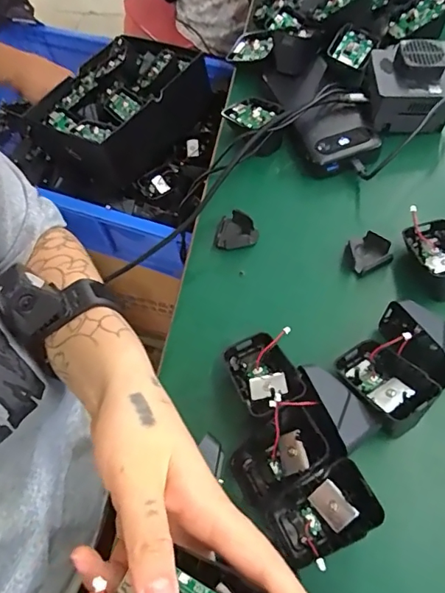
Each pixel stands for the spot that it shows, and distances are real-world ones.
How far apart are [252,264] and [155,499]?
0.847 ft

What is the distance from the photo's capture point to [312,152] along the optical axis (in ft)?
1.484

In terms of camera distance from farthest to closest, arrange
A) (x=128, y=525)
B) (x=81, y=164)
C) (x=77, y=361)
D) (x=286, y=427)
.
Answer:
(x=81, y=164) → (x=286, y=427) → (x=77, y=361) → (x=128, y=525)

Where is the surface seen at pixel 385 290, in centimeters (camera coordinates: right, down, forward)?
(14.4, -0.5, 41.1)

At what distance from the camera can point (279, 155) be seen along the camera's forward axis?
0.488 metres

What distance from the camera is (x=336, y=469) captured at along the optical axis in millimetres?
306

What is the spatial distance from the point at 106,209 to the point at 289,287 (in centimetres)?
38.3

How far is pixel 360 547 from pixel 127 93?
670 millimetres

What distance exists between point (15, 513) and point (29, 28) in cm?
98.4

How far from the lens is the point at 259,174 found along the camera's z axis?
1.562ft

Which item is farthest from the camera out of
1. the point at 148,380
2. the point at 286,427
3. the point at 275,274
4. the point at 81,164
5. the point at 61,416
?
the point at 81,164

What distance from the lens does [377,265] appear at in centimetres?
41.6

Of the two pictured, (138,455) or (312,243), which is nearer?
(138,455)

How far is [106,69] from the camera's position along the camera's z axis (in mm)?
769

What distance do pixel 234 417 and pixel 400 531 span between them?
0.457ft

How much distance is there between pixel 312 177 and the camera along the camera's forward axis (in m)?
0.473

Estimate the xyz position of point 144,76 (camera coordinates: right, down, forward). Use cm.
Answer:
(-12.2, -34.6, 73.4)

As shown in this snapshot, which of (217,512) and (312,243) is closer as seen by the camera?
(217,512)

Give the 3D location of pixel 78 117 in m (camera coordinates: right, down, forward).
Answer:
(-0.223, -0.277, 0.723)

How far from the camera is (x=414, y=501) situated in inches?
13.00

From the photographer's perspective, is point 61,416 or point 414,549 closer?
point 414,549

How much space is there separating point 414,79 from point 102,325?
15.06 inches

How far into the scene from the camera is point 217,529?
0.698ft
